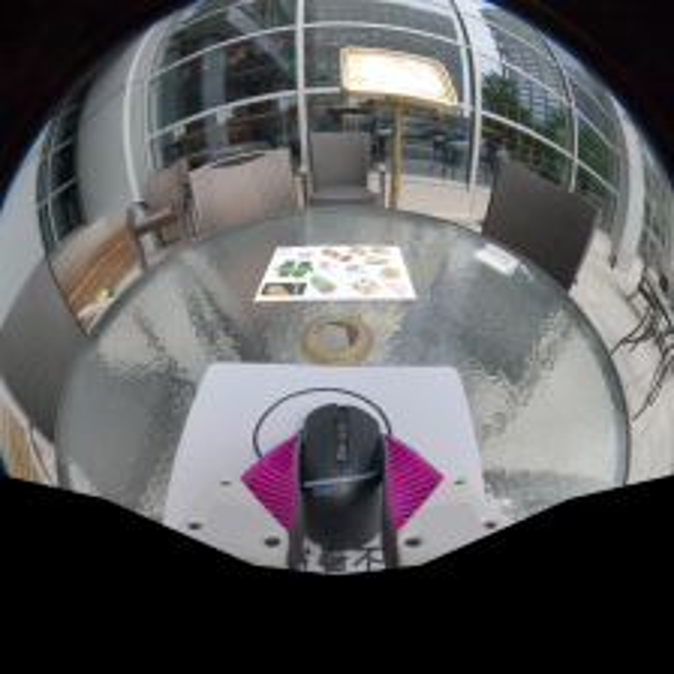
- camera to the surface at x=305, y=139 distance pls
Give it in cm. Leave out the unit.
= 193.8
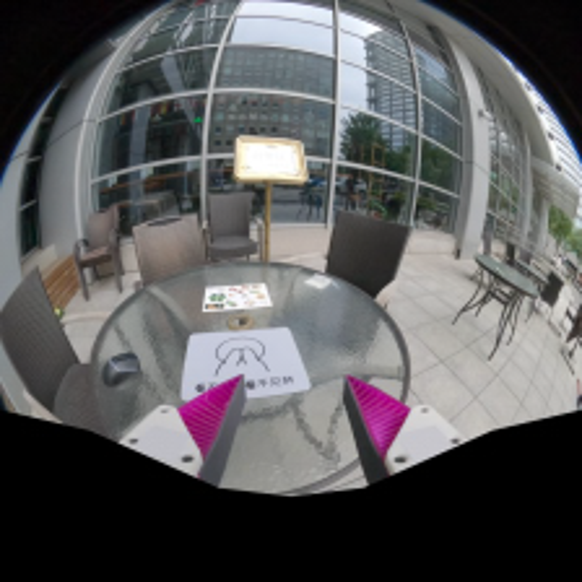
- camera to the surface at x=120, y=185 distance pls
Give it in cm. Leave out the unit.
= 229.9
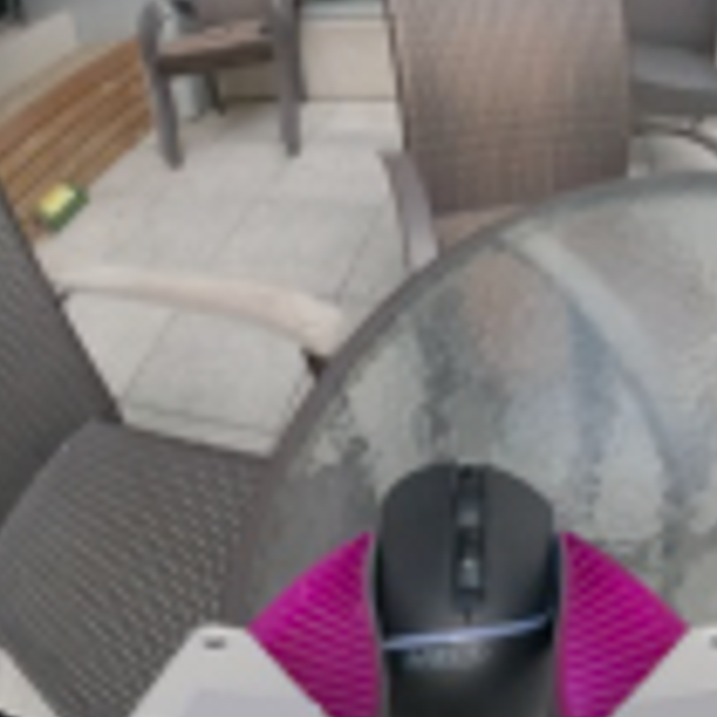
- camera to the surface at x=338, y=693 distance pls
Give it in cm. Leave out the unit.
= 8.9
